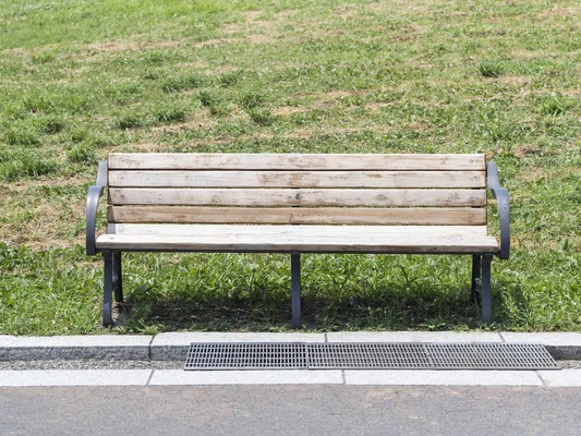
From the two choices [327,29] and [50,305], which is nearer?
[50,305]

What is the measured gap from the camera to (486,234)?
19.1 ft

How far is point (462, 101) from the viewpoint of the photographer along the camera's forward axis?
11.0 meters

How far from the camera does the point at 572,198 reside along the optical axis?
8.07 meters

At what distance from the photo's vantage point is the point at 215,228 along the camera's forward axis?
19.5 ft

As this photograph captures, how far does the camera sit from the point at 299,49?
14421 mm

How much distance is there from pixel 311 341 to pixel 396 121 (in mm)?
5633

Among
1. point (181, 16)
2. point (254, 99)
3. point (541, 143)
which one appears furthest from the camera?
point (181, 16)

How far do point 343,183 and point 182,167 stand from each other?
1056 millimetres

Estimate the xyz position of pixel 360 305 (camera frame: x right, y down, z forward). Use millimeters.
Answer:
(452, 569, 5915)

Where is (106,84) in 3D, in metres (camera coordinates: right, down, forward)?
(-2.62, -1.90, 13.03)

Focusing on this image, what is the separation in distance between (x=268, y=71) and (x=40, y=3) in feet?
37.8

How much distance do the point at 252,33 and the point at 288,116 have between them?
5.63m

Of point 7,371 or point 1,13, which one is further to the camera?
point 1,13

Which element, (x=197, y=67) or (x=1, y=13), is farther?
(x=1, y=13)

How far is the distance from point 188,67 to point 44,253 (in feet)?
24.1

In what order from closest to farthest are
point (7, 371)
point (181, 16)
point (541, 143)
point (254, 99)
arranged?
1. point (7, 371)
2. point (541, 143)
3. point (254, 99)
4. point (181, 16)

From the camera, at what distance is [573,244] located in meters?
7.14

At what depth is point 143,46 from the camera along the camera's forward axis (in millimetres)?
15900

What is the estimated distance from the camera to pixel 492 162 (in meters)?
5.87

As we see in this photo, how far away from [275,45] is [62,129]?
506cm

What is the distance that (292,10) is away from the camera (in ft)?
58.9

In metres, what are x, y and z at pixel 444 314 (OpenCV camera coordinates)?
(0.98, 0.61, 5.81)
